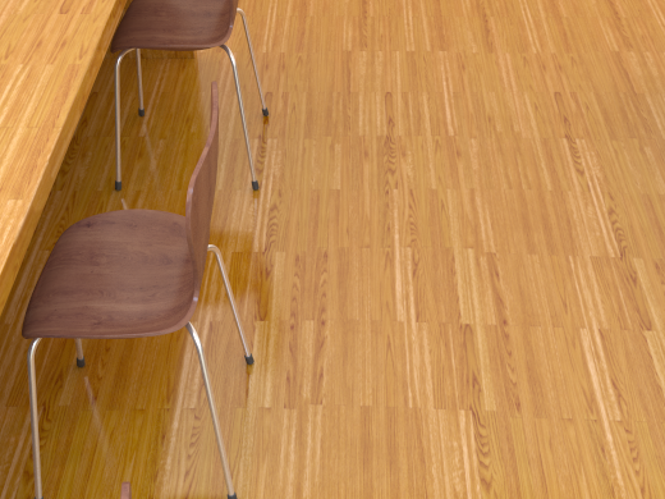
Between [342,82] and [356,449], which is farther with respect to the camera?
[342,82]

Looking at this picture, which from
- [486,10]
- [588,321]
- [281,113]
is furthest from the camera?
[486,10]

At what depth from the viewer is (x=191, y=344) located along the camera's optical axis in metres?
2.54

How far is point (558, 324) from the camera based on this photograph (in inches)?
101

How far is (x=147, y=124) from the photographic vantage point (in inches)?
133

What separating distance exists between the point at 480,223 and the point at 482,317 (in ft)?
1.29

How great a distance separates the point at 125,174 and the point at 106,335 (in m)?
1.27

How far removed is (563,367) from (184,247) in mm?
861

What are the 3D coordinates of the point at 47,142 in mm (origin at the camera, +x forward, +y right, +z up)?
(2070, -498, 186)

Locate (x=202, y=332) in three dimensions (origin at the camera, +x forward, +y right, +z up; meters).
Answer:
(2.58, -0.29, -0.19)

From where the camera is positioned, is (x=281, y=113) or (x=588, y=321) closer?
(x=588, y=321)

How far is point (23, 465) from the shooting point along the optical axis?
2.26 m

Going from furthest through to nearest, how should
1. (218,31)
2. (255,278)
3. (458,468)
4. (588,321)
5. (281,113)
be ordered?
(281,113)
(218,31)
(255,278)
(588,321)
(458,468)

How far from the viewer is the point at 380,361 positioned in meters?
2.48

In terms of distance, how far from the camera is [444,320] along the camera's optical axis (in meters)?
2.59

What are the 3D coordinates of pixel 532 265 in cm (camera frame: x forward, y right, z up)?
(275, 49, -4)

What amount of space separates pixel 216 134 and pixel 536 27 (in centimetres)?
222

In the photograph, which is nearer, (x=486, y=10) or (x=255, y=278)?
(x=255, y=278)

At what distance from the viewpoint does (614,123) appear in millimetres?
3327

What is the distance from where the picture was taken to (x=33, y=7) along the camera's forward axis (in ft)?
8.38

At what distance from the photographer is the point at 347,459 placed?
7.33ft

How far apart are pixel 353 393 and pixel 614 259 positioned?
2.64 ft

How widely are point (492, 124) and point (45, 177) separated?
5.46 ft
